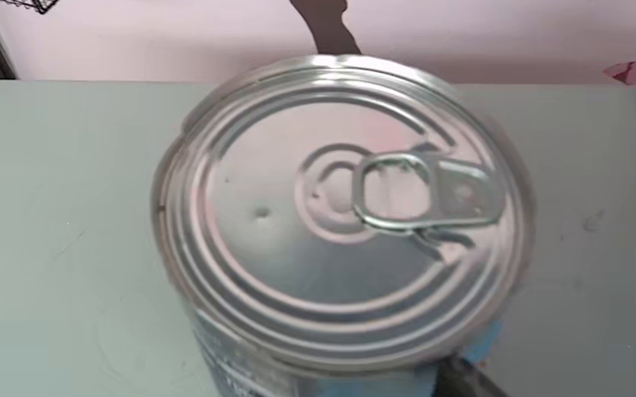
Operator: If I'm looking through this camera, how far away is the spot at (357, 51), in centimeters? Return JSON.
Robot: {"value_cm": 58}
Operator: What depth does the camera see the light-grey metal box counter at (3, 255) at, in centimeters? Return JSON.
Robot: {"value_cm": 24}
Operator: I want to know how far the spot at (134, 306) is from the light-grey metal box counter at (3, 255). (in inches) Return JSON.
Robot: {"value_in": 3}
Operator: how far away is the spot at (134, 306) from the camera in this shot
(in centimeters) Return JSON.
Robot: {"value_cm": 23}
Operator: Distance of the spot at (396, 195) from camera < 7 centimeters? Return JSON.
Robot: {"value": false}
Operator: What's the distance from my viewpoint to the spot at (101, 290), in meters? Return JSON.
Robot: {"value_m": 0.23}
